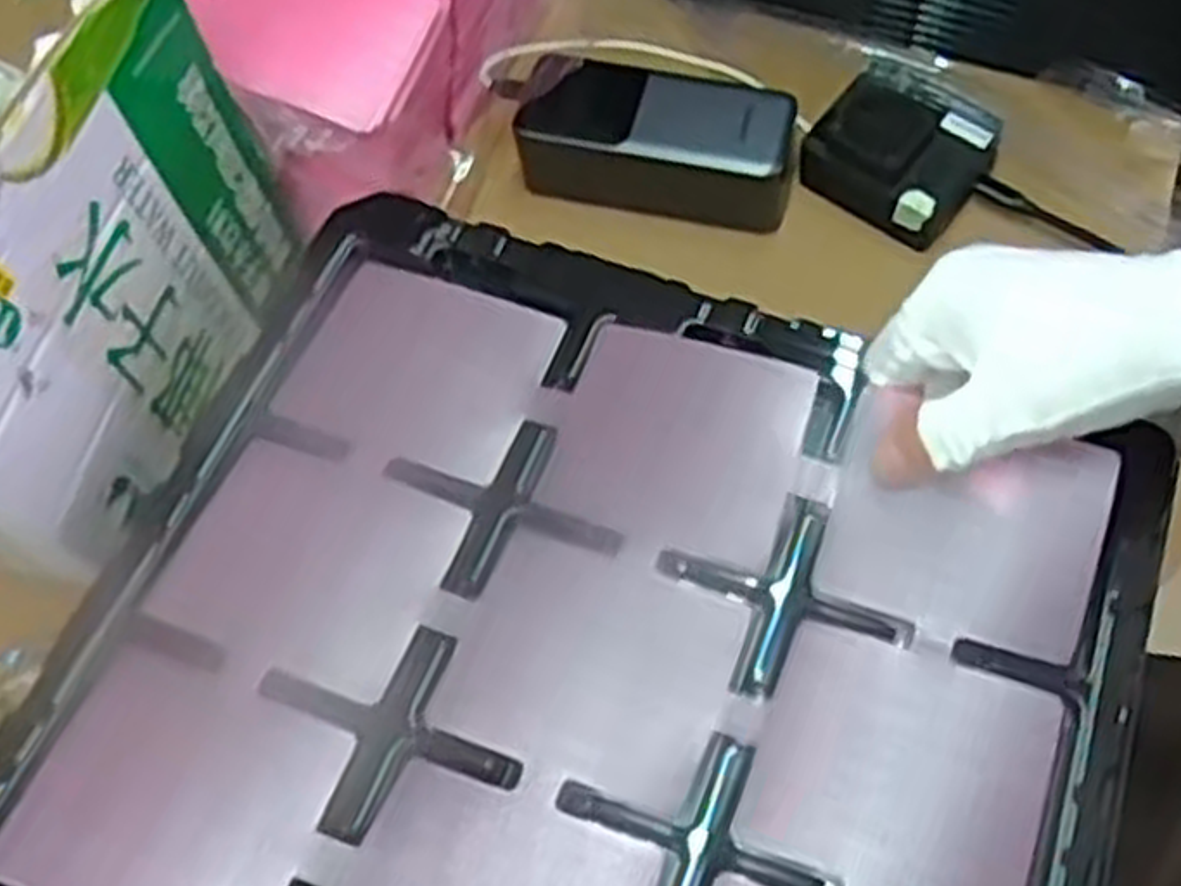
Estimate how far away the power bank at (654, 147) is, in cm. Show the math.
Edges: (514, 117), (795, 166)
Real size ≈ 14.0 cm
Size in pixels = √((795 - 514)² + (166 - 117)²) = 285 px
Focal length ≈ 1280 px
Distance = focal length · real size / size in pixels = 1280 · 14.0 / 285 = 62.9 cm
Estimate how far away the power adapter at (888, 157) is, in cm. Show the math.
Edges: (826, 110), (972, 197)
Real size ≈ 8.4 cm
Size in pixels = √((972 - 826)² + (197 - 110)²) = 170 px
Distance = focal length · real size / size in pixels = 1280 · 8.4 / 170 = 63.2 cm
